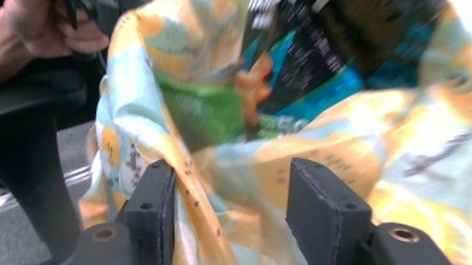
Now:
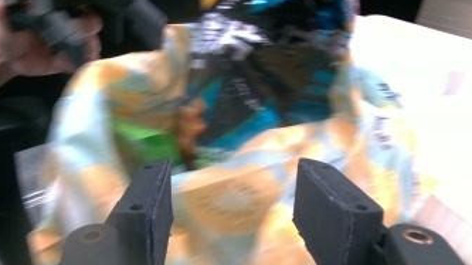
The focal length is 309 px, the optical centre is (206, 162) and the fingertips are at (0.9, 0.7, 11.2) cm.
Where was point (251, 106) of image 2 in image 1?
[331, 67]
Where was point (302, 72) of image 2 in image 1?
[395, 26]
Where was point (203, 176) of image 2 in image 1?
[278, 146]
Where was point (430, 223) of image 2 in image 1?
out of view
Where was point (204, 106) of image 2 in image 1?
[270, 67]
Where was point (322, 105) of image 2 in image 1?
[414, 68]
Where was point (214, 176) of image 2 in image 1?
[293, 146]
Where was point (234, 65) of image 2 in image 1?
[312, 15]
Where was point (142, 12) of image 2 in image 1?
out of view
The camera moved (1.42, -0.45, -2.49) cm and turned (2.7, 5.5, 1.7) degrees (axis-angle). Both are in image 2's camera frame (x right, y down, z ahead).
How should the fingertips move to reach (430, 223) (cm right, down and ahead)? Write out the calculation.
Same point in image 1: out of view, so can't triangulate
Depth by eye ≈ 22.6 cm
Right of the camera ≈ 16.6 cm
Down from the camera ≈ 4.5 cm
Offset = (right, down, depth) - fingertips = (16.6, 4.5, 22.6) - (0.9, 0.7, 11.2) = (15.7, 3.8, 11.4) cm
Would closing now pinch that exact spot? no
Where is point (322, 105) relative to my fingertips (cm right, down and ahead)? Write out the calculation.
Same point in image 1: (414, 68)
Lens distortion: small
Without the rotation = (414, 68) rotated by (-2.7, -5.5, -1.7) degrees = (369, 83)
Parallax in x = 369 - 322 = 47 px
Pixels from centre = 369 - 206 = 163 px
Depth = (focal length × move right - pixels from centre × move ahead) / parallax = (309 × 1.42 - 163 × (-2.49)) / 47 = (438.78 - (-405.87)) / 47 = 844.65 / 47 = 18.0 cm
Right of the camera = (x - centre x) × depth / focal length = (322 - 206) × 18.0 / 309 = 6.8 cm
Down from the camera = (y - centre y) × depth / focal length = (105 - 162) × 18.0 / 309 = -3.3 cm
Offset = (right, down, depth) - fingertips = (6.8, -3.3, 18.0) - (0.9, 0.7, 11.2) = (5.9, -4.0, 6.8) cm
Would closing now pinch that exact spot? no
